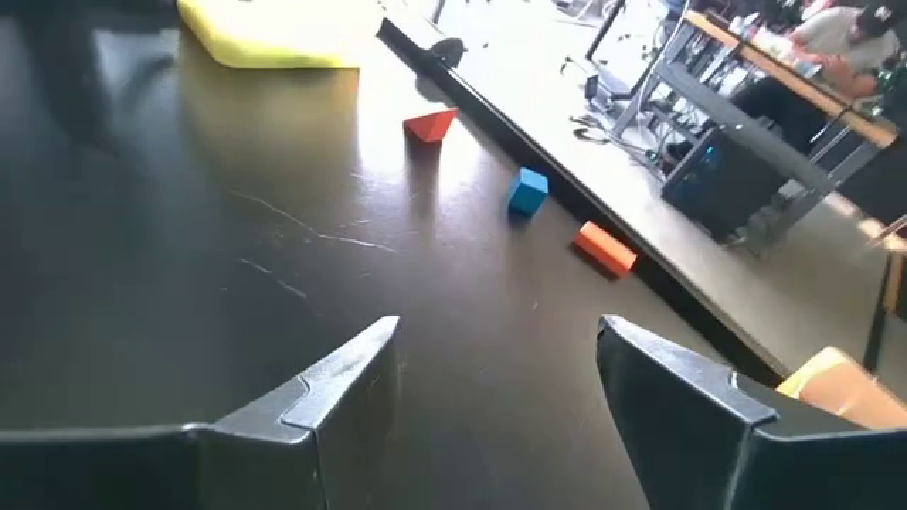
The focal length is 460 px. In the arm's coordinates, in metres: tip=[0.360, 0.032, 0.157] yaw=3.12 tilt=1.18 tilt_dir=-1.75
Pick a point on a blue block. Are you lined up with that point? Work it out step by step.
Blue block: at (527, 191)
Going straight down, the gripper lands: below the picture
Error right in the picture ≈ 0.114 m
Error up in the picture ≈ 0.305 m
Picture right, in the arm's axes = (cos(yaw), sin(yaw)) = (cos(3.12), sin(3.12)) = (-1.000, 0.022)
Picture up, in the arm's axes = (-sin(yaw), cos(yaw)) = (-0.022, -1.000)
Move = error right × picture right + error up × picture up = 0.114 × (-1.000, 0.022) + 0.305 × (-0.022, -1.000) = (-0.121, -0.302) m
Goal = tip + move = (0.360, 0.032) + (-0.121, -0.302) = (0.239, -0.270) m
Length of the move = √((-0.121)² + (-0.302)²) = 0.325 m
Lined up (within 0.02 m)? 0.325 ≥ 0.02, so no
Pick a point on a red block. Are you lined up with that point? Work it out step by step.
Red block: at (428, 125)
Going straight down, the gripper lands: below the picture
Error right in the picture ≈ 0.009 m
Error up in the picture ≈ 0.368 m
Picture right, in the arm's axes = (cos(yaw), sin(yaw)) = (cos(3.12), sin(3.12)) = (-1.000, 0.022)
Picture up, in the arm's axes = (-sin(yaw), cos(yaw)) = (-0.022, -1.000)
Move = error right × picture right + error up × picture up = 0.009 × (-1.000, 0.022) + 0.368 × (-0.022, -1.000) = (-0.017, -0.368) m
Goal = tip + move = (0.360, 0.032) + (-0.017, -0.368) = (0.343, -0.336) m
Length of the move = √((-0.017)² + (-0.368)²) = 0.368 m
Lined up (within 0.02 m)? 0.368 ≥ 0.02, so no
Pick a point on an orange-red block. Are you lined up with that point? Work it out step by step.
Orange-red block: at (605, 247)
Going straight down, the gripper lands: below the picture
Error right in the picture ≈ 0.201 m
Error up in the picture ≈ 0.267 m
Picture right, in the arm's axes = (cos(yaw), sin(yaw)) = (cos(3.12), sin(3.12)) = (-1.000, 0.022)
Picture up, in the arm's axes = (-sin(yaw), cos(yaw)) = (-0.022, -1.000)
Move = error right × picture right + error up × picture up = 0.201 × (-1.000, 0.022) + 0.267 × (-0.022, -1.000) = (-0.207, -0.263) m
Goal = tip + move = (0.360, 0.032) + (-0.207, -0.263) = (0.153, -0.231) m
Length of the move = √((-0.207)² + (-0.263)²) = 0.335 m
Lined up (within 0.02 m)? 0.335 ≥ 0.02, so no
